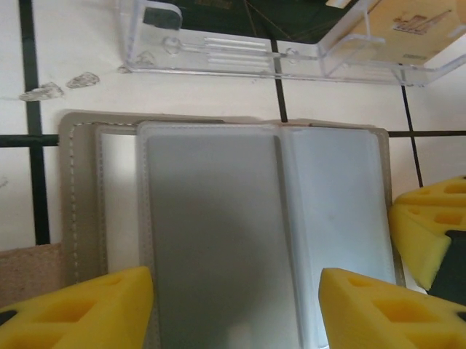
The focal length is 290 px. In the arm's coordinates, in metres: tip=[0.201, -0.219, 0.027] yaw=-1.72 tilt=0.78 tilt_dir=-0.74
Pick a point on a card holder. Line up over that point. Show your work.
Card holder: pixel (219, 241)
Where the gripper would land: (222, 276)
Gap right in the picture ≈ -0.001 m
Gap up in the picture ≈ 0.012 m
Picture right, in the arm's axes = (cos(yaw), sin(yaw)) = (cos(-1.72), sin(-1.72)) = (-0.149, -0.989)
Picture up, in the arm's axes = (-sin(yaw), cos(yaw)) = (0.989, -0.149)
Move = gap right × picture right + gap up × picture up = -0.001 × (-0.149, -0.989) + 0.012 × (0.989, -0.149) = (0.012, -0.001) m
New position = tip + move = (0.201, -0.219) + (0.012, -0.001) = (0.213, -0.220) m
Length of the move = √(0.012² + (-0.001)²) = 0.012 m
Lined up before the move (within 0.02 m)? 0.012 < 0.02, so yes
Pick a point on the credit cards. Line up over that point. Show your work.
Credit cards: pixel (212, 219)
Where the gripper would land: (222, 276)
Gap right in the picture ≈ -0.004 m
Gap up in the picture ≈ 0.020 m
Picture right, in the arm's axes = (cos(yaw), sin(yaw)) = (cos(-1.72), sin(-1.72)) = (-0.149, -0.989)
Picture up, in the arm's axes = (-sin(yaw), cos(yaw)) = (0.989, -0.149)
Move = gap right × picture right + gap up × picture up = -0.004 × (-0.149, -0.989) + 0.020 × (0.989, -0.149) = (0.020, 0.001) m
New position = tip + move = (0.201, -0.219) + (0.020, 0.001) = (0.221, -0.218) m
Length of the move = √(0.020² + 0.001²) = 0.02002 m
Lined up before the move (within 0.02 m)? 0.02002 ≥ 0.02, so no
